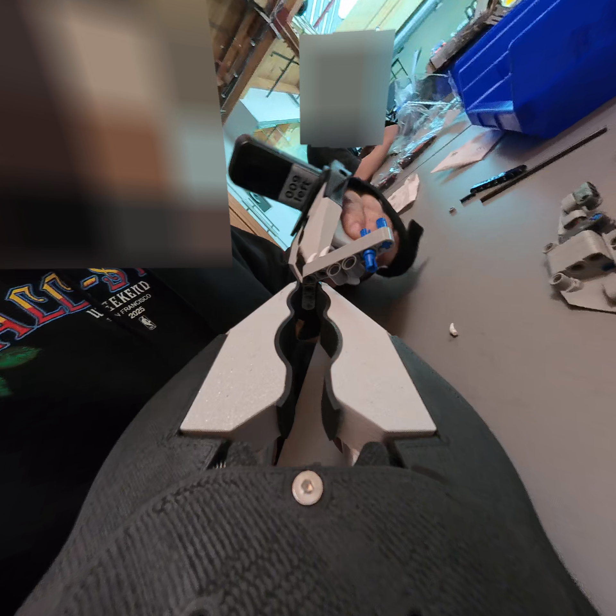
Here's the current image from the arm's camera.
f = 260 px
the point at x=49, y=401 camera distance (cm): 19.0
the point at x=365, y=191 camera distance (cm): 23.9
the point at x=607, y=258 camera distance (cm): 13.0
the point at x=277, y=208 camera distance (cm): 481.7
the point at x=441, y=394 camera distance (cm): 7.3
